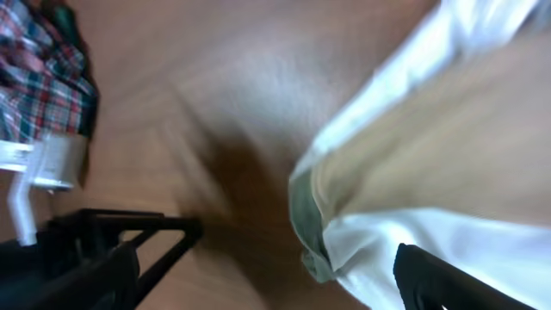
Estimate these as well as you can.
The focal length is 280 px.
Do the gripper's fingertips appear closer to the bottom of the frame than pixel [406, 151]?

Yes.

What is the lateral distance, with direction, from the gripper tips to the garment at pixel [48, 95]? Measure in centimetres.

Left 31.4 cm.

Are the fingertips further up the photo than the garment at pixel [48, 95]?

No.

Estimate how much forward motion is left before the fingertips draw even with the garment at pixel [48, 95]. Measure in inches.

12.2 in.

